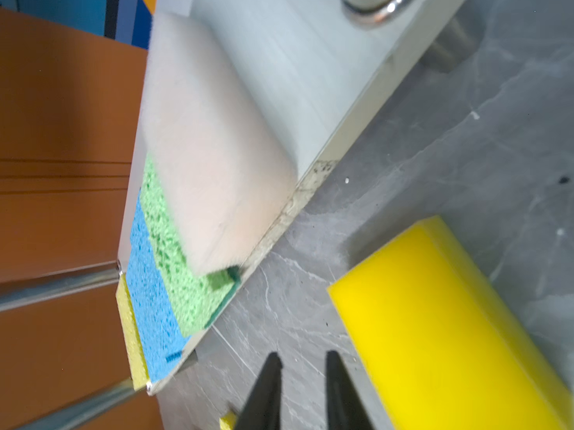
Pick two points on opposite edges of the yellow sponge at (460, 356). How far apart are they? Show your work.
Actual size ≈ 7.7 cm
Endpoints: (387, 410), (514, 318)
Size in the image = sqrt((514 - 387)^2 + (410 - 318)^2) = 157 px
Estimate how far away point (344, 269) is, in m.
0.180
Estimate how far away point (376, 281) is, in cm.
13.3
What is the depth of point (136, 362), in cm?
31.2
